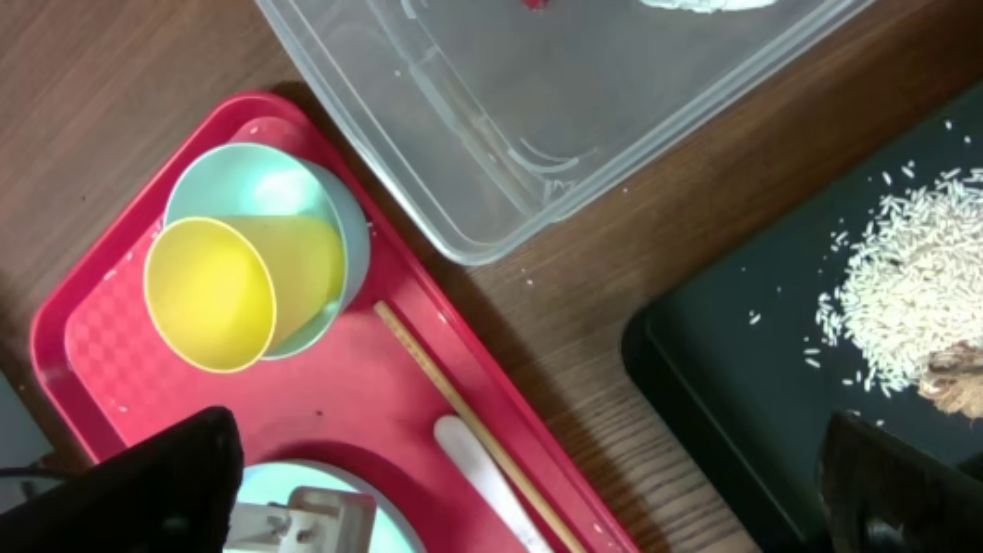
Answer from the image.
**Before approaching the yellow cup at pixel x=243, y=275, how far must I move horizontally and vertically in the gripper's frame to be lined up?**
148 millimeters to the left / 84 millimeters down.

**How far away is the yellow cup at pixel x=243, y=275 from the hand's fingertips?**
259 millimeters.

